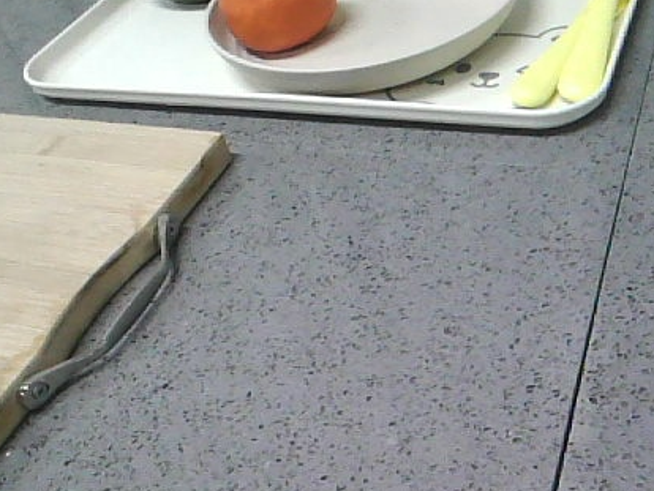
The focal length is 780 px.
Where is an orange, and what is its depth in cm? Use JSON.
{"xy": [266, 22], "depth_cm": 46.3}
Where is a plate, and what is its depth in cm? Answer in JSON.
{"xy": [384, 41], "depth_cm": 49.1}
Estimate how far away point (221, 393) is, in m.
0.318
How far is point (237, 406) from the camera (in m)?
0.312
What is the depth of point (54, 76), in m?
0.517
